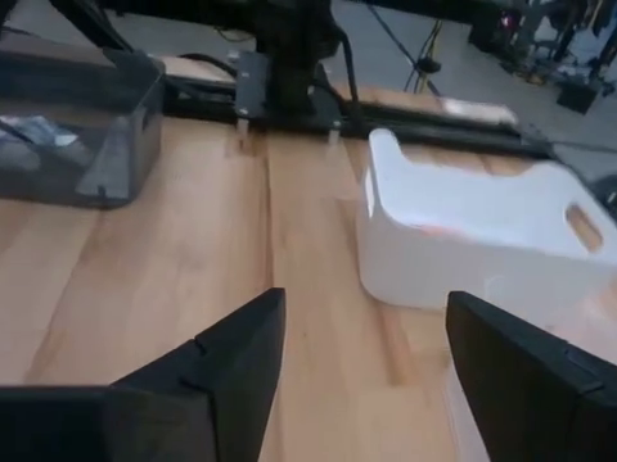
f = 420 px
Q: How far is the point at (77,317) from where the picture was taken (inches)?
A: ~10.6 inches
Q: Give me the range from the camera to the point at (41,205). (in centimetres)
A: ~34.1 centimetres
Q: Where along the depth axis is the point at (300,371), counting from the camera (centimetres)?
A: ~26.5 centimetres
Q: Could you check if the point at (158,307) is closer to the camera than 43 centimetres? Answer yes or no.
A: yes
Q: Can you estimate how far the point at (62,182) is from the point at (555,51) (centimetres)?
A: ~429.5 centimetres
